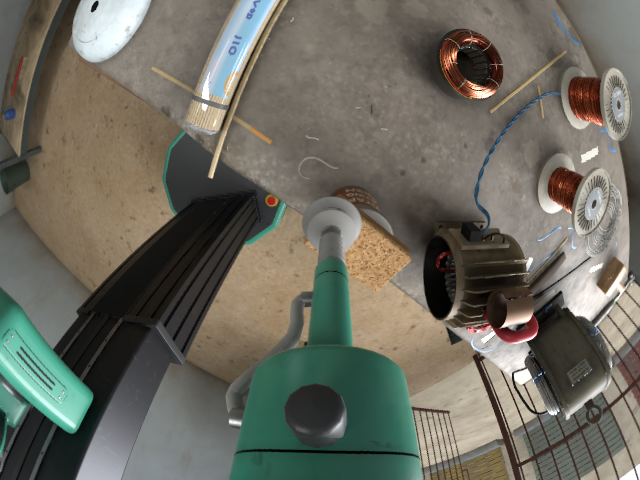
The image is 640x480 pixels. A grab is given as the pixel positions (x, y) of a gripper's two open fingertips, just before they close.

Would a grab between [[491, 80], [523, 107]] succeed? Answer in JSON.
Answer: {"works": false, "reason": "finger_hits_object"}

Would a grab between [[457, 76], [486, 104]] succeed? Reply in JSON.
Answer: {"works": false, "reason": "finger_hits_object"}

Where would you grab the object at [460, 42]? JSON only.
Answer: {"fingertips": [[466, 75], [477, 108]]}

